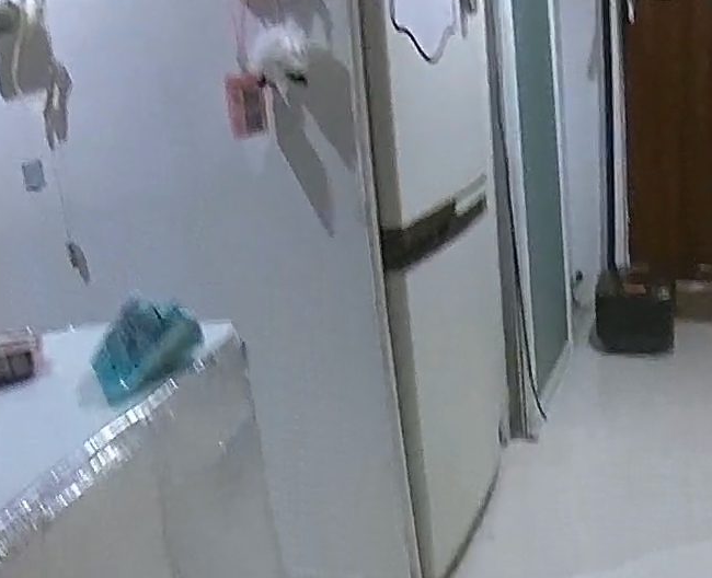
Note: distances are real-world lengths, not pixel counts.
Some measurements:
d(the point at (428,308), the point at (605,160)): 1.8 m
real distance the point at (425,566) to the point at (605,1): 2.2 m
depth order the point at (428,308) vs the point at (605,1) - farther: The point at (605,1)
the point at (425,566) or the point at (646,188) farther away: The point at (646,188)
depth reading for the point at (605,160): 2.9 m
